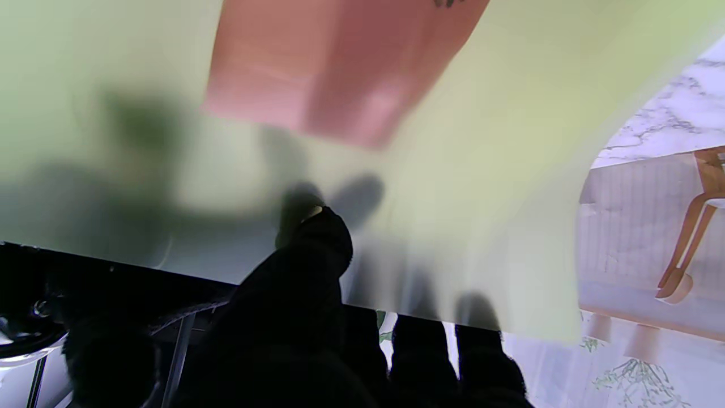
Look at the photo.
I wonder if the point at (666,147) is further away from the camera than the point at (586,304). No
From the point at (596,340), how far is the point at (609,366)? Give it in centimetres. 4
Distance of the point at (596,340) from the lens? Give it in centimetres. 48
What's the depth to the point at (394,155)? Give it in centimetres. 12
